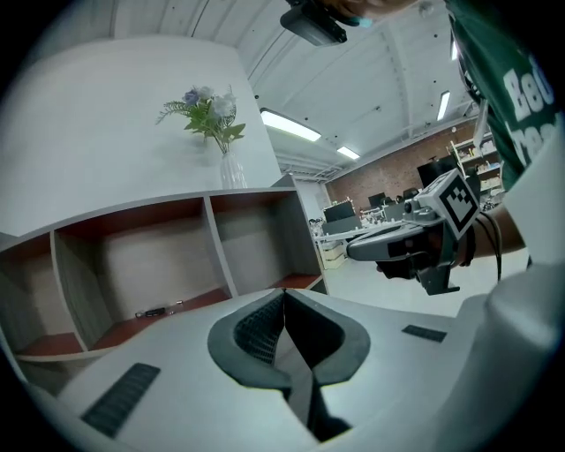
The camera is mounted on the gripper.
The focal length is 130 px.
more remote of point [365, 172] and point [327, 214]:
point [365, 172]
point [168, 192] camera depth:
0.29 m
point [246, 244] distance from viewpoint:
0.40 m
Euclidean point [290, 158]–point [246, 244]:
3.22 m
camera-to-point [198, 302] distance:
0.25 m
